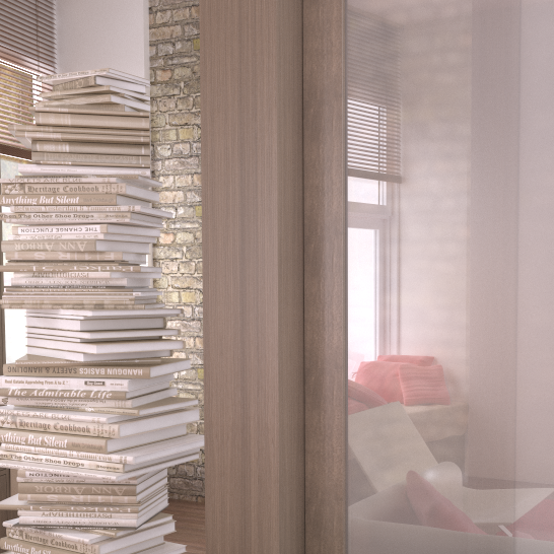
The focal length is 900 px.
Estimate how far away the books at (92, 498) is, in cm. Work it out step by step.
Opposite edges: (18, 499), (167, 486)
Physical span ≈ 51.6 cm
Span in the image = √((167 − 18)² + (499 − 486)²) = 150 px
Depth = focal length × physical span / span in the image = 900 × 51.6 / 150 = 309.6 cm
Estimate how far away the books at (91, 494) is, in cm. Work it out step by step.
Opposite edges: (17, 494), (166, 482)
Physical span ≈ 51.3 cm
Span in the image = √((166 − 17)² + (494 − 482)²) = 149 px
Depth = focal length × physical span / span in the image = 900 × 51.3 / 149 = 309.9 cm
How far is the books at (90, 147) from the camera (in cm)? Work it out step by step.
Opposite edges: (31, 146), (150, 149)
Physical span ≈ 40.8 cm
Span in the image = √((150 − 31)² + (149 − 146)²) = 119 px
Depth = focal length × physical span / span in the image = 900 × 40.8 / 119 = 308.6 cm
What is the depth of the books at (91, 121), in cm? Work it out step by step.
Opposite edges: (34, 118), (150, 123)
Physical span ≈ 39.1 cm
Span in the image = √((150 − 34)² + (123 − 118)²) = 116 px
Depth = focal length × physical span / span in the image = 900 × 39.1 / 116 = 303.4 cm
